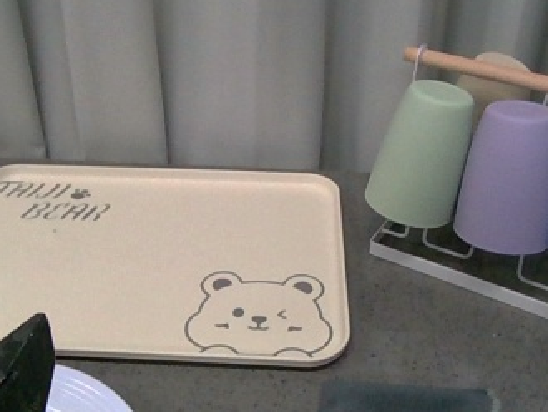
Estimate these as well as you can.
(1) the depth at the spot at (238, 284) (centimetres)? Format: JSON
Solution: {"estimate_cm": 58.5}
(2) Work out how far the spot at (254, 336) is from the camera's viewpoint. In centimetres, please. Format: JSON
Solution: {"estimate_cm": 52.9}
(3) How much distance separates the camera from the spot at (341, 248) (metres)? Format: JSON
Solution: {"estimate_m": 0.626}
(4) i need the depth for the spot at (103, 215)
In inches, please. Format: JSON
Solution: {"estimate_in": 26.7}
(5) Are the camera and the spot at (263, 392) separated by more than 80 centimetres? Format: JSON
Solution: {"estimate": false}
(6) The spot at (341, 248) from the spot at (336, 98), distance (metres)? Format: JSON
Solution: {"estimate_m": 0.202}
